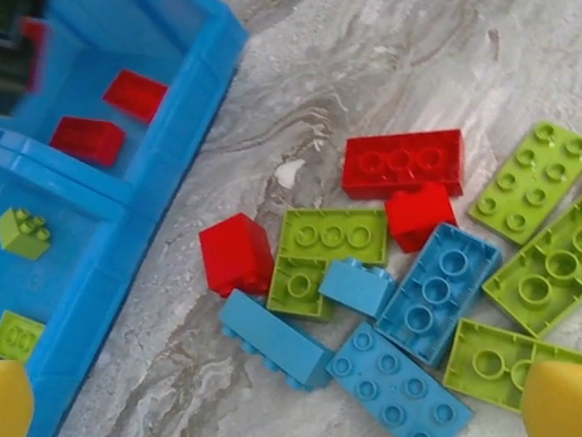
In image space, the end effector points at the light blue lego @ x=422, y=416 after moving down.
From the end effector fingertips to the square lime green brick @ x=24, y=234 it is 35 cm.
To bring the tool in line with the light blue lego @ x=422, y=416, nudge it right.
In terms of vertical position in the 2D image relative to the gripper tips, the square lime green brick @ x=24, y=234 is further up.
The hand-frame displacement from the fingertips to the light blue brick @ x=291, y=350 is 1 cm right, 10 cm down and 12 cm forward.
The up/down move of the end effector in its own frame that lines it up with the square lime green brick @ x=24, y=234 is 12 cm down.
